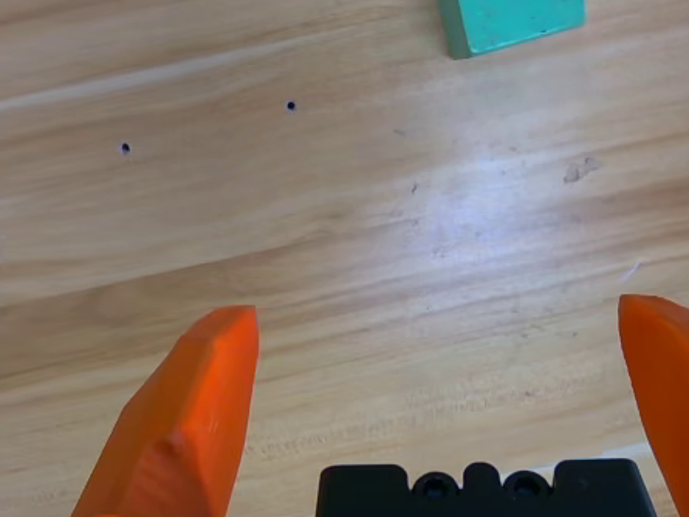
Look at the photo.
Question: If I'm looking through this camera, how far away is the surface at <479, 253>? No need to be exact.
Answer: approximately 0.26 m

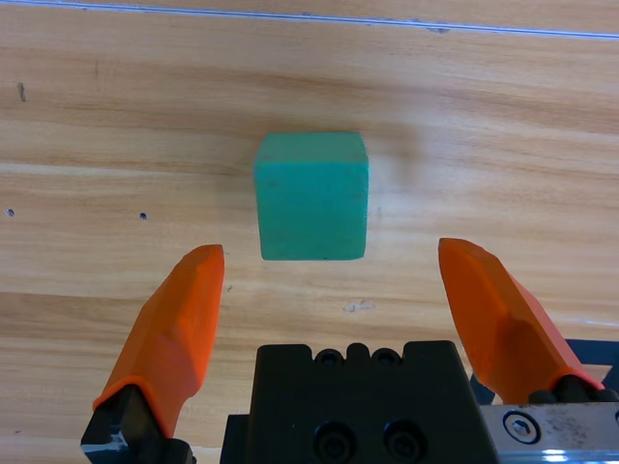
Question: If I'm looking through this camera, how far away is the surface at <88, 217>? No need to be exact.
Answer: approximately 0.19 m

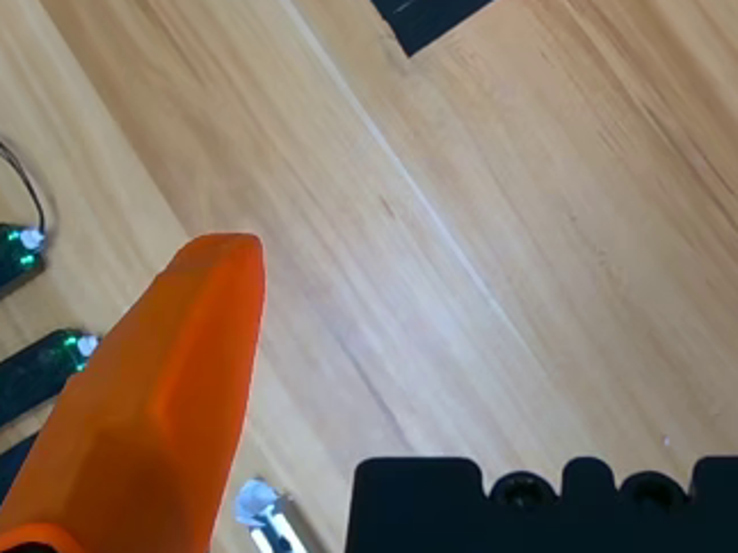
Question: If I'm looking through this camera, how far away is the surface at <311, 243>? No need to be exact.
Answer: approximately 0.38 m

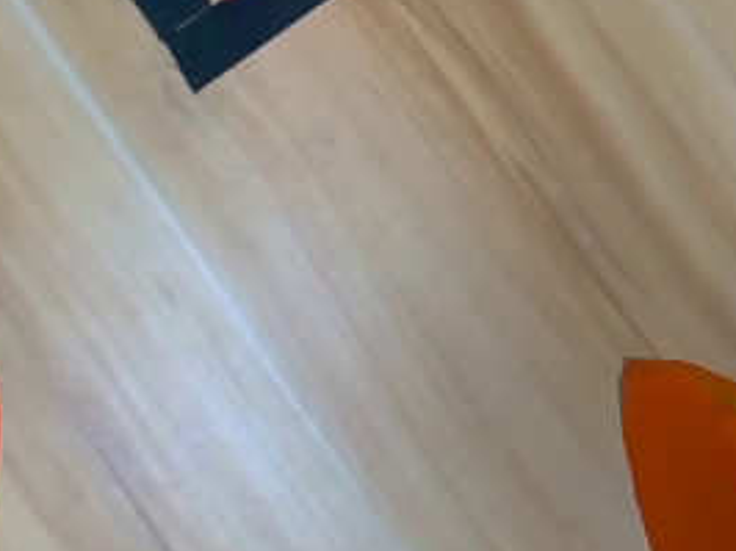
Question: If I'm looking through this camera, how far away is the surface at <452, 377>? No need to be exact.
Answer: approximately 0.34 m

